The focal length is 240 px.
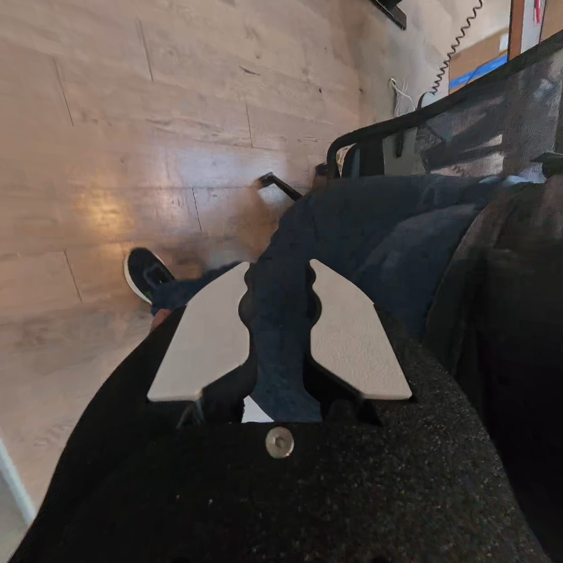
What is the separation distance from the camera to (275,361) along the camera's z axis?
254 millimetres

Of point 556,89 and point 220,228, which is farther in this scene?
point 220,228

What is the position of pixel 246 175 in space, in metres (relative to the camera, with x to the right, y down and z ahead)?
(-0.152, -0.457, 1.021)

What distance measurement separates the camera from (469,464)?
50 mm

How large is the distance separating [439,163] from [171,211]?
2.746 ft

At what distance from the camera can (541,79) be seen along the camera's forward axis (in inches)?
17.19

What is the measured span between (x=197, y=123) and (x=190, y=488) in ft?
3.551

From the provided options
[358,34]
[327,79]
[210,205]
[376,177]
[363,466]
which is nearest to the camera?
[363,466]

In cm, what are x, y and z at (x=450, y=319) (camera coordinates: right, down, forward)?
(9.1, 2.1, 12.8)

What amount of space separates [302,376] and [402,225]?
167 mm

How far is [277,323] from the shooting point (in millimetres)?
181

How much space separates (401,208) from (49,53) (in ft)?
3.297

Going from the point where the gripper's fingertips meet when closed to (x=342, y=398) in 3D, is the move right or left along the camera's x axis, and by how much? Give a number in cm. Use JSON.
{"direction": "right", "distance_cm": 1.8}

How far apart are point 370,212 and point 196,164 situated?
0.899 m

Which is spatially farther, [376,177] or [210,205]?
[210,205]

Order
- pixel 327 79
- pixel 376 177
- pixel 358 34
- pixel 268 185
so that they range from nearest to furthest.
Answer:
pixel 376 177 < pixel 268 185 < pixel 327 79 < pixel 358 34

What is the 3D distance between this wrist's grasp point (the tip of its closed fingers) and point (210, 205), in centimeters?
88.6

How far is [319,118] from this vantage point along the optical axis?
49.52 inches

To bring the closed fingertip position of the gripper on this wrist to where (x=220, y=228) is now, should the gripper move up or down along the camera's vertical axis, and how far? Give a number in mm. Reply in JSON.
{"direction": "up", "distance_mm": 205}

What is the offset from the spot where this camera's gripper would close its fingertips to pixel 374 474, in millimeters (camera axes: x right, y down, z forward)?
(18, 46, -99)

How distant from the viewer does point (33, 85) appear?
614mm

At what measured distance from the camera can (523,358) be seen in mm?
136

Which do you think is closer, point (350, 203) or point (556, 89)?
point (350, 203)

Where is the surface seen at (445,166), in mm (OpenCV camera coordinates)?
(418, -293, 602)

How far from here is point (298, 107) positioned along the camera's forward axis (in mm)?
1167

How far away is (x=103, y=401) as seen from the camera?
0.200 feet
